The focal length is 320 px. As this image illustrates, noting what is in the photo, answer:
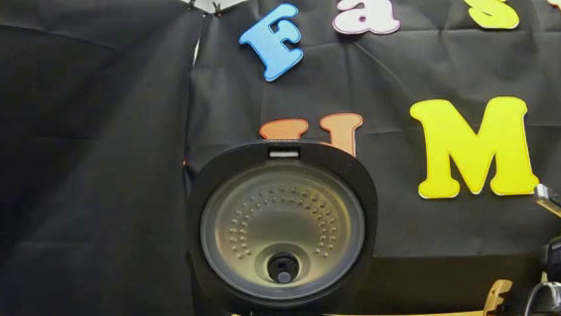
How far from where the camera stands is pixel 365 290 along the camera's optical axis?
0.710m

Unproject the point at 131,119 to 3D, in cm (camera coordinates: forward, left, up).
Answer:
(90.1, 45.5, 15.1)

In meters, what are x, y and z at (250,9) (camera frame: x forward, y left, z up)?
(1.145, 0.104, 0.690)

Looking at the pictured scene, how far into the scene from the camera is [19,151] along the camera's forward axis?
0.617 metres

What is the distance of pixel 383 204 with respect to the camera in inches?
29.33

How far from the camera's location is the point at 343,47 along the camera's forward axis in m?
0.915

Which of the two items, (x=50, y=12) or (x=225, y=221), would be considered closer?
(x=225, y=221)

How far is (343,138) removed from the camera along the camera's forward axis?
33.17 inches

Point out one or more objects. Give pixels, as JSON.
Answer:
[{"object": "wooden spoon", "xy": [498, 293]}]

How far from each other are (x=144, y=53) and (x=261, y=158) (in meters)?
0.903

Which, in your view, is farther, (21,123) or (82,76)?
(82,76)

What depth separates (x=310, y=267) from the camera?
34.4 centimetres

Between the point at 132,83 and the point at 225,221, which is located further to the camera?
the point at 132,83

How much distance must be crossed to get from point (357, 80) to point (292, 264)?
69.1cm

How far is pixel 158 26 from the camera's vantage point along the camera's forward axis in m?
1.031

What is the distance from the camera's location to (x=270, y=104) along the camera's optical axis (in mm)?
978

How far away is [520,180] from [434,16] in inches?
22.67

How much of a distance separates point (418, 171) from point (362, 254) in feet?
1.551
